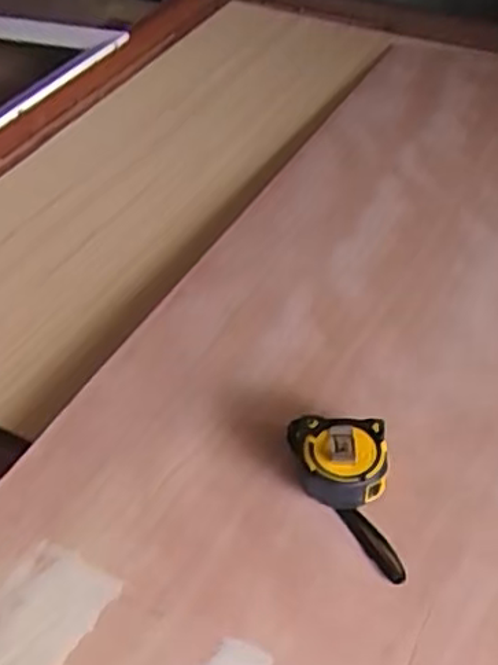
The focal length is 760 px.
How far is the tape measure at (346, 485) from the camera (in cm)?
57.3
